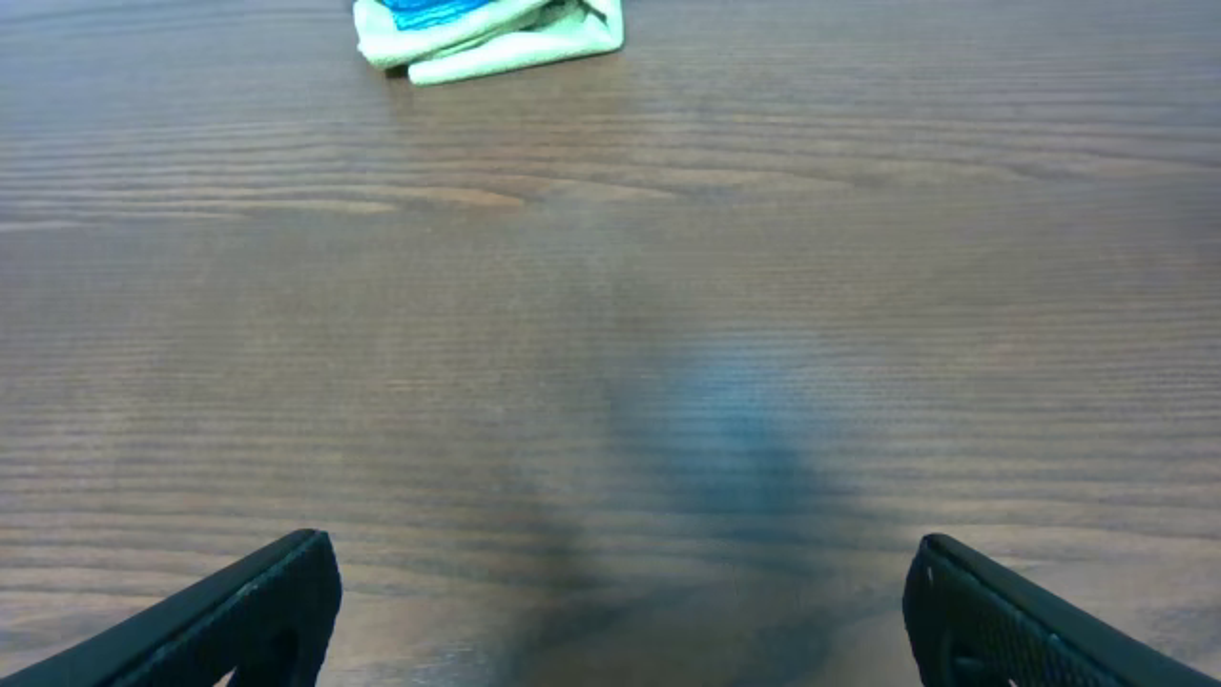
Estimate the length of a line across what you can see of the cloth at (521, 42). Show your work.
Actual span ≈ 15.1 cm
Edges: (359, 42), (622, 42)
Span in the image = 622 - 359 = 263 px
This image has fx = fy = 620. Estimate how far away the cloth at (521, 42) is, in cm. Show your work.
Distance from the camera = focal length × actual span / span in the image = 620 × 15.1 / 263 = 35.6 cm
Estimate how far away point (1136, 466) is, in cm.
21.6
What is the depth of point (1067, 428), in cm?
22.5
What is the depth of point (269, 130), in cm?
34.4
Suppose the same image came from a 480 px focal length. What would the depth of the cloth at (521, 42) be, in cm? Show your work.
Distance from the camera = focal length × actual span / span in the image = 480 × 15.1 / 263 = 27.6 cm
